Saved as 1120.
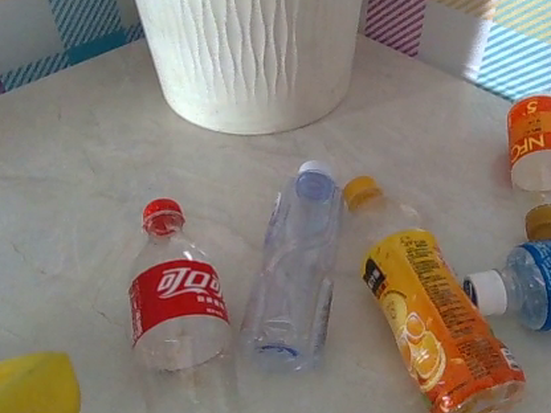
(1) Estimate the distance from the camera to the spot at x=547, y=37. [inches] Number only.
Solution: 20.2
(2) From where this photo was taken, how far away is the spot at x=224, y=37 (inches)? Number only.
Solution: 18.0
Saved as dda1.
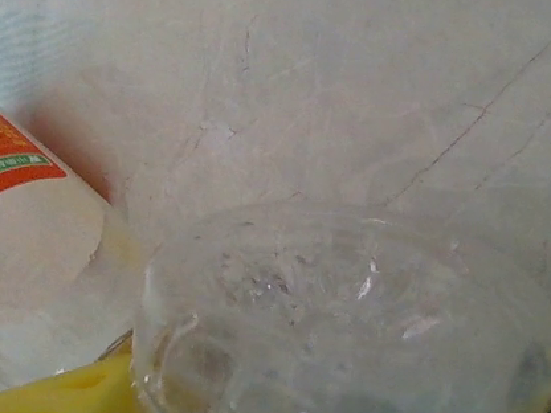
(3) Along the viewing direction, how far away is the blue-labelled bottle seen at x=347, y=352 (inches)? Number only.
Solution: 3.1
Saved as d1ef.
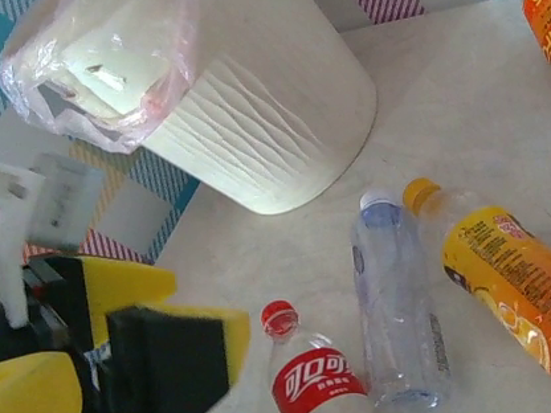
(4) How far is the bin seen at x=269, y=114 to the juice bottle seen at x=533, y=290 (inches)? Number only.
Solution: 11.1
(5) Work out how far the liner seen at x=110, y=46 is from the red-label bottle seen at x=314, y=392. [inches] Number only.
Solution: 11.6
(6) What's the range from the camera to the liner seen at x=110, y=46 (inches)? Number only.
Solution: 15.8
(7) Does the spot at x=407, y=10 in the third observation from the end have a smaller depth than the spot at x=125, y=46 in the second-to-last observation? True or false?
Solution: false
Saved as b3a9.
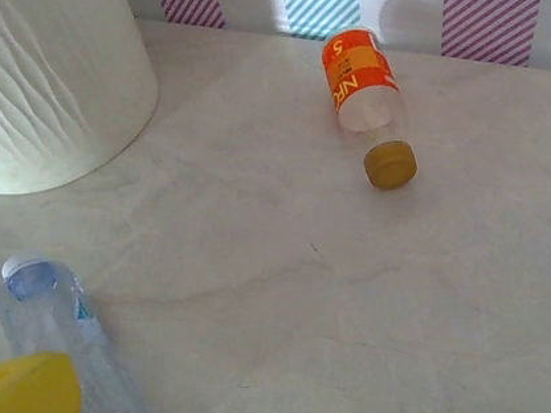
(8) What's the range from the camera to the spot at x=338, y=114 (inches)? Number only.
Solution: 17.5
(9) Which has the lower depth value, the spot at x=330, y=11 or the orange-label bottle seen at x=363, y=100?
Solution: orange-label bottle seen at x=363, y=100
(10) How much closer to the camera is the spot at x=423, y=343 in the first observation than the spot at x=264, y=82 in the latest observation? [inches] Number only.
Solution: 8.9
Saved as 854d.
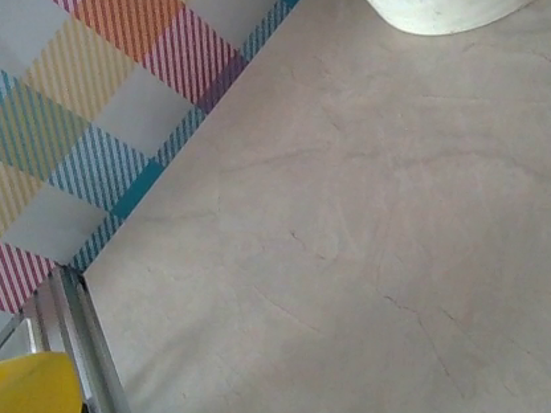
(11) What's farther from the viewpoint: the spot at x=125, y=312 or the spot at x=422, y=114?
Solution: spot at x=125, y=312
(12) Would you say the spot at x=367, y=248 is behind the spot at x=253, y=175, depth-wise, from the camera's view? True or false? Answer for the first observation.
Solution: false
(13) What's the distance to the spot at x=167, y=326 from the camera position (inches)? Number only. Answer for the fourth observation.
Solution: 15.6
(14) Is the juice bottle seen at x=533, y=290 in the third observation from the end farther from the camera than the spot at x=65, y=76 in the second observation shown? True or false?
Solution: true
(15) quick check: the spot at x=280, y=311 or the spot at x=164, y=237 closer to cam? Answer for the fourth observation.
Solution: spot at x=280, y=311
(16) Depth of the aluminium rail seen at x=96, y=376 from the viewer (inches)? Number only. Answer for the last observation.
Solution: 20.8
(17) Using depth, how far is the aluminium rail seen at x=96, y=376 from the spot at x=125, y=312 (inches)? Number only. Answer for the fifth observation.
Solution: 2.5
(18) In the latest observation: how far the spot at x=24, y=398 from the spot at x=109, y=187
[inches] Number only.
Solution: 23.9
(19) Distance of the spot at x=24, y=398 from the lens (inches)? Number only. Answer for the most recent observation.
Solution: 3.3
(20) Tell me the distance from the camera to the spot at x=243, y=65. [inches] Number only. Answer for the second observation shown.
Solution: 5.2
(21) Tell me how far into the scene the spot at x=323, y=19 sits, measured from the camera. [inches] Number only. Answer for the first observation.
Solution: 18.4
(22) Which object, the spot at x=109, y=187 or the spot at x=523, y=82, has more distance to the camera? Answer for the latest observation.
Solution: spot at x=109, y=187
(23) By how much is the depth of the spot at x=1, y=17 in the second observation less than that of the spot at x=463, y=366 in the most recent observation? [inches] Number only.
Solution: 3.2
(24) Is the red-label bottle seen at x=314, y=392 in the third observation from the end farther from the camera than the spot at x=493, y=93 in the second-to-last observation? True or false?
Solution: false
